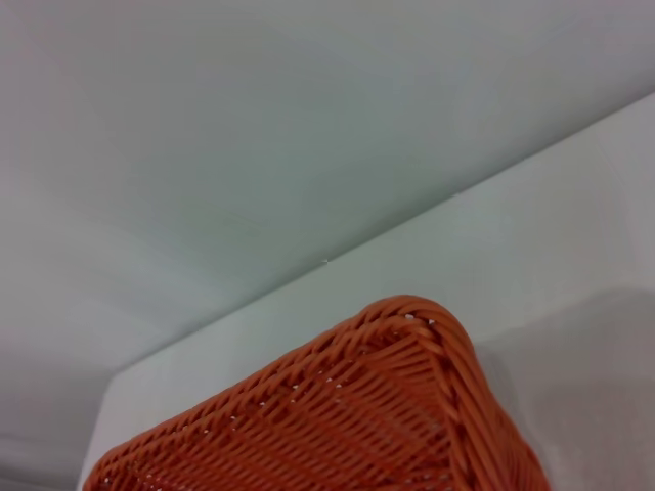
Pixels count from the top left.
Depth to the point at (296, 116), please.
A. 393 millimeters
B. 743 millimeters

A. 393 millimeters

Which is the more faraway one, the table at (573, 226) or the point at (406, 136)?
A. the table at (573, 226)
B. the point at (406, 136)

B. the point at (406, 136)

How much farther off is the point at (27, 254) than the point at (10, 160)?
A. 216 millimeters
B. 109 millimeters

B. 109 millimeters

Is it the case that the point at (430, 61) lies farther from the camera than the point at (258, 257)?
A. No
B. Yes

A. No

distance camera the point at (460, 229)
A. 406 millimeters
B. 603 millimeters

A. 406 millimeters

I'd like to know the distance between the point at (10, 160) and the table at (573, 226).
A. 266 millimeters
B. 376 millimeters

B. 376 millimeters

